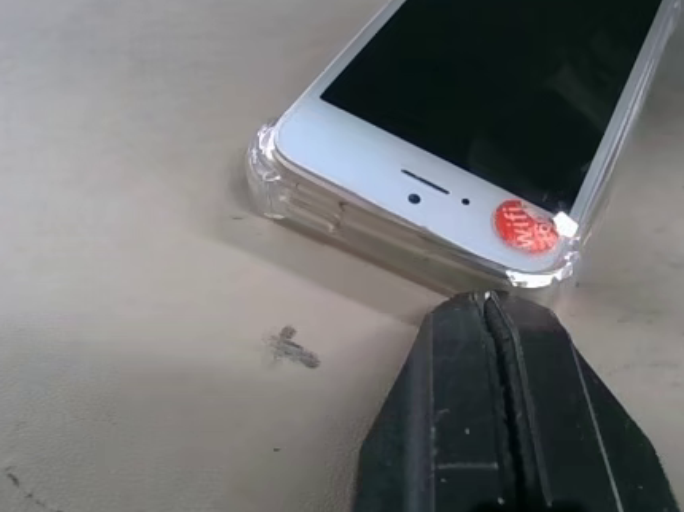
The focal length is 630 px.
<question>How far is the round red sticker from where the picture was taken? In mm, please.</question>
<answer>107</answer>
